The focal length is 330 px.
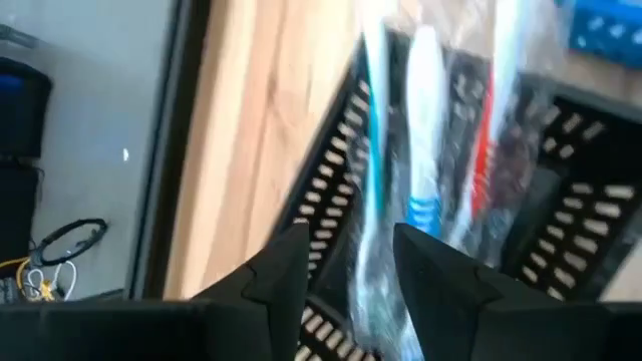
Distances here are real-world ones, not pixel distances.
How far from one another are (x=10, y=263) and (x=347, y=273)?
2.26 meters

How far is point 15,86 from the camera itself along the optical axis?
1.64 m

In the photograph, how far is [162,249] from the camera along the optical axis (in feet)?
0.78

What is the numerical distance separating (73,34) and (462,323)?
2267 millimetres

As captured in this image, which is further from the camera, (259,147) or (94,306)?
(259,147)

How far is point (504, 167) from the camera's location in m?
0.12

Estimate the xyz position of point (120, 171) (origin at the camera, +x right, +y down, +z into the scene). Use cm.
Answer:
(-95.1, -5.3, 151.2)

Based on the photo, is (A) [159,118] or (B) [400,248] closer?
(B) [400,248]

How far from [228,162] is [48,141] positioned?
82.48 inches

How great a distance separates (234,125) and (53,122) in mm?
2076

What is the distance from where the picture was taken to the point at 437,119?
114mm

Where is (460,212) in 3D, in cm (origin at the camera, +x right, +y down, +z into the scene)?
(5.1, 1.1, 12.1)

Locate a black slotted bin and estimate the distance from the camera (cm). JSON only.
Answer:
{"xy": [581, 231], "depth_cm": 12.0}

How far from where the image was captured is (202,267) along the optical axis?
231 millimetres

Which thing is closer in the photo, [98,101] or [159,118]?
[159,118]

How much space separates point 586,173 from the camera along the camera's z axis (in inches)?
5.14

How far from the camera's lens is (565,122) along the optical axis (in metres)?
0.12

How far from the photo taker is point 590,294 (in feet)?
0.34
